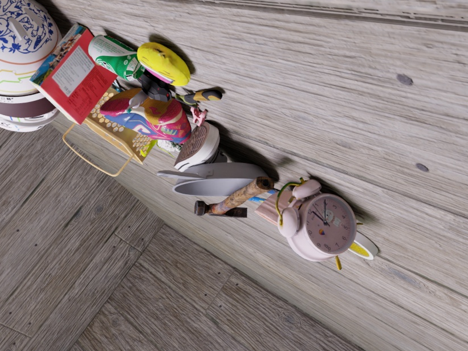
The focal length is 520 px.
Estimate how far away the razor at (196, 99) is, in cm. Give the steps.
Edges: (177, 100), (222, 93)
True size across the view ≈ 7.5 cm
Size in the image = sqrt((222 - 177)^2 + (100 - 93)^2) = 46 px
Distance from the camera = focal length * true size / size in the image = 520 * 7.5 / 46 = 84.8 cm
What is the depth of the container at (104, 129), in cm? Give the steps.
Edges: (90, 110), (142, 163)
True size across the view ≈ 16.9 cm
Size in the image = sqrt((142 - 90)^2 + (163 - 110)^2) = 74 px
Distance from the camera = focal length * true size / size in the image = 520 * 16.9 / 74 = 118.8 cm
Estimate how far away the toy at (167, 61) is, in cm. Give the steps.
Edges: (139, 46), (189, 80)
True size across the view ≈ 9.5 cm
Size in the image = sqrt((189 - 139)^2 + (80 - 46)^2) = 60 px
Distance from the camera = focal length * true size / size in the image = 520 * 9.5 / 60 = 82.3 cm
